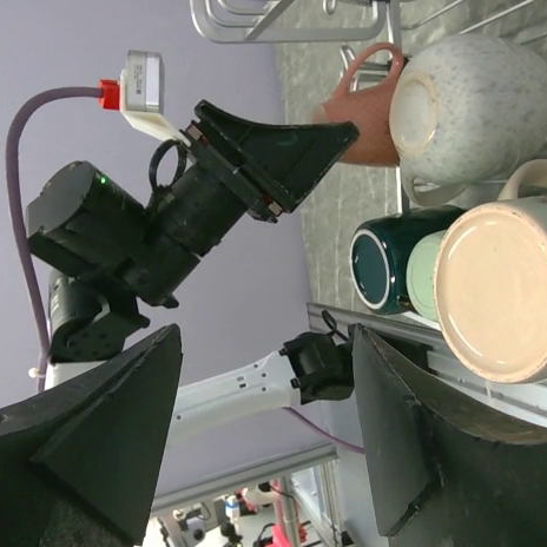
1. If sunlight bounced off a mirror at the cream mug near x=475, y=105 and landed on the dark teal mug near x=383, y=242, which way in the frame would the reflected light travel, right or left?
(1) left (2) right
(1) left
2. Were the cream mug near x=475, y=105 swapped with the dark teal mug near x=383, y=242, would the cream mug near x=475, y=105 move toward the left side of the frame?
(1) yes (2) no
(1) yes
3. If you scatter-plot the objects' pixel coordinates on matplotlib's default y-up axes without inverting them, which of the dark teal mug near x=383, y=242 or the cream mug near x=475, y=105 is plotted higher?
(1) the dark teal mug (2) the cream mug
(1) the dark teal mug
